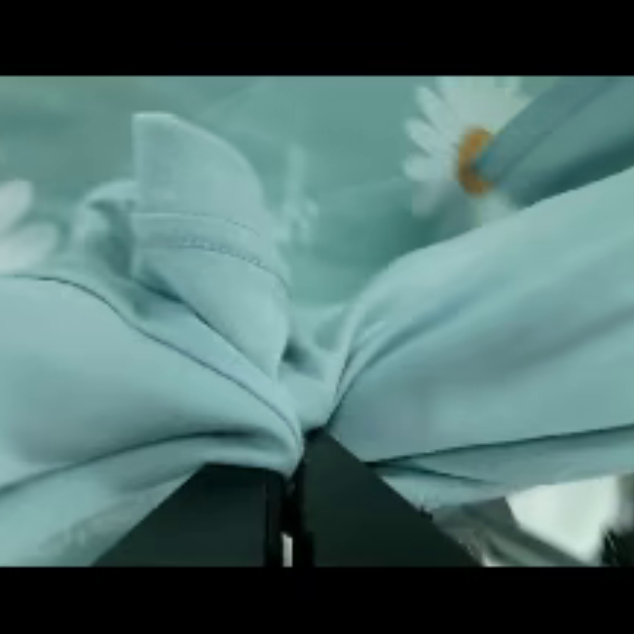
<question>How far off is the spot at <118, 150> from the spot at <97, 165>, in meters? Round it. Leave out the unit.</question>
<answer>0.01</answer>
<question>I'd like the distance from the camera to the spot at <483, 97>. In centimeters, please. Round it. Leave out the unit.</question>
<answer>42</answer>
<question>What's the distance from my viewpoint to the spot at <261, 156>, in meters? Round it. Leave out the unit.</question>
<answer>0.34</answer>
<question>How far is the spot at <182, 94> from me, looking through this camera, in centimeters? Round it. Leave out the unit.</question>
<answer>31</answer>
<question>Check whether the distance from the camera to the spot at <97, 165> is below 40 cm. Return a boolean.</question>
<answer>True</answer>
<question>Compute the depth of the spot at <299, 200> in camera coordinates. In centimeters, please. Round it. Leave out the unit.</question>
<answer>35</answer>
